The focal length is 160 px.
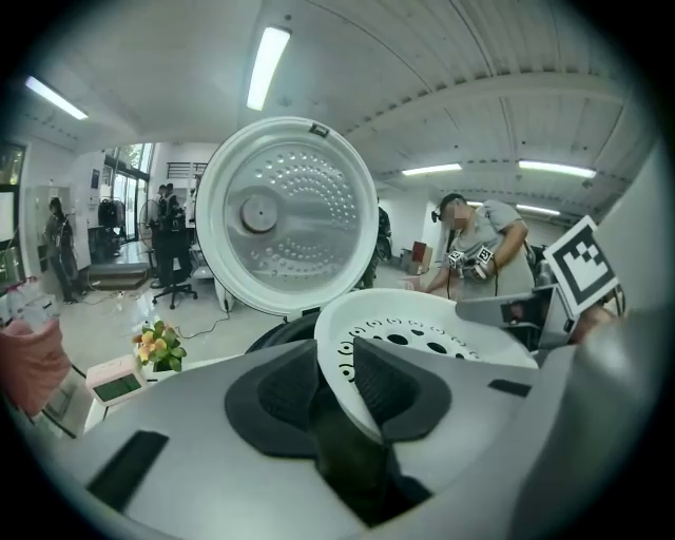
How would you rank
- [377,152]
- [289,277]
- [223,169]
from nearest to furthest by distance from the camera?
1. [223,169]
2. [289,277]
3. [377,152]

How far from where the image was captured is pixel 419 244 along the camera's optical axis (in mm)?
4754

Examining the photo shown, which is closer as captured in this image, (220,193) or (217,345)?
(220,193)

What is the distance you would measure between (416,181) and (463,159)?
1.990m

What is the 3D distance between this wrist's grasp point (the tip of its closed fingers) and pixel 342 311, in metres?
0.048

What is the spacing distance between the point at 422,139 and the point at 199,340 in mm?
4265

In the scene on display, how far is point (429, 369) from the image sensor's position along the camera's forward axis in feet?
0.204

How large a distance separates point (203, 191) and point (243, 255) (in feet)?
0.270

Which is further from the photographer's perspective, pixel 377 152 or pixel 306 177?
pixel 377 152

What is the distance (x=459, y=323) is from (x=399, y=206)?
18.371ft

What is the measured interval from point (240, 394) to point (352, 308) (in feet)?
0.435

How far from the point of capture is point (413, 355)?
7.7 cm

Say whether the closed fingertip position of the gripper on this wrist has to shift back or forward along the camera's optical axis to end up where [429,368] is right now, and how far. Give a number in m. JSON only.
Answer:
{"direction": "back", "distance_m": 0.047}

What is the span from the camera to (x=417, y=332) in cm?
17.1

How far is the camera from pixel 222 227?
0.146 m

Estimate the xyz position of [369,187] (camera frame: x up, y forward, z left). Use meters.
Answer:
(0.134, 0.255, -0.060)

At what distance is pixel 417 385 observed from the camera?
56 millimetres

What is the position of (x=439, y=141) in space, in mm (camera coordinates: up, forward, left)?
(2185, 2094, -1851)

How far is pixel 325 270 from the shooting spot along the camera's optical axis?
0.820ft

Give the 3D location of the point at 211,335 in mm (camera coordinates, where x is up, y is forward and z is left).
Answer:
(-731, 1305, 1263)

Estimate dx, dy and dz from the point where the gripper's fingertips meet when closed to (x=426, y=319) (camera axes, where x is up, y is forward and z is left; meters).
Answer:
(-0.018, 0.075, -0.112)

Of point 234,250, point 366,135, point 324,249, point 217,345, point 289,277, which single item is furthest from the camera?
point 366,135

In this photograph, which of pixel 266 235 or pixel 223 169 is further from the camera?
pixel 266 235

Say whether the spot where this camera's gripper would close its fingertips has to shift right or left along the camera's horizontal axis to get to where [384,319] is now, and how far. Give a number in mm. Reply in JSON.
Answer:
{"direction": "right", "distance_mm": 52}

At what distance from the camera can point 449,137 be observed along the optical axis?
187.9 cm

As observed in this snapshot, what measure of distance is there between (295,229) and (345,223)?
0.088 meters

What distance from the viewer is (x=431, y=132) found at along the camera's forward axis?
1.905 meters
